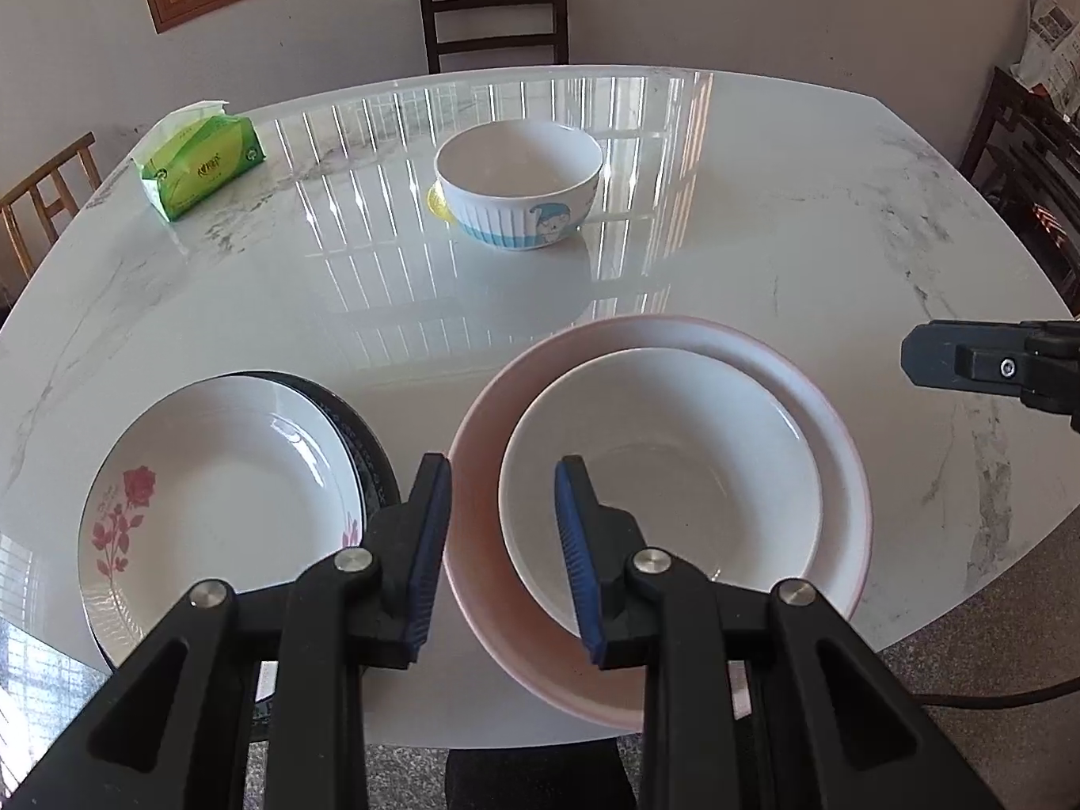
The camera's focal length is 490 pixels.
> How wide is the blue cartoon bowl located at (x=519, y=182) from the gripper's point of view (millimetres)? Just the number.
98
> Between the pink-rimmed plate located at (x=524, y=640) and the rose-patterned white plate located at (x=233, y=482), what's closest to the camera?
pink-rimmed plate
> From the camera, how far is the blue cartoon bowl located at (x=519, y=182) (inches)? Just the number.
14.5
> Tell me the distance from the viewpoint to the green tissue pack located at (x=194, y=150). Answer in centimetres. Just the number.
41.3
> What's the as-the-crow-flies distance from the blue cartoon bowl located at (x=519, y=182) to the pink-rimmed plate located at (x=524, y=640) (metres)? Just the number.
0.323
